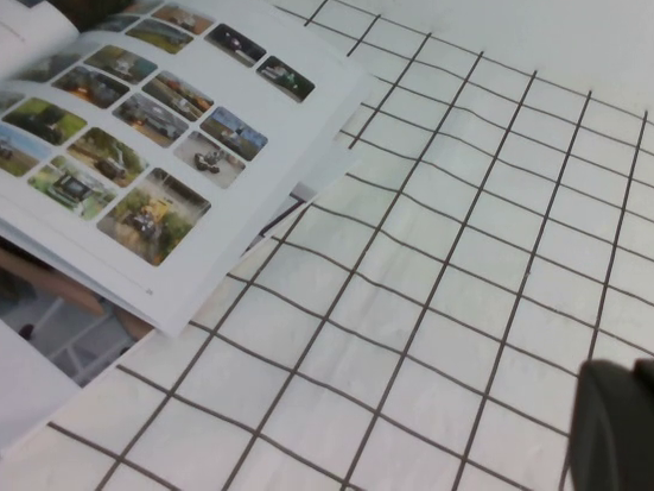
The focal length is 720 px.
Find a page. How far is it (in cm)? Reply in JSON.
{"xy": [139, 152], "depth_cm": 43.0}
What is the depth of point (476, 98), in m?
0.583
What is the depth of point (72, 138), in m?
0.419
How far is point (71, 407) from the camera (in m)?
0.346
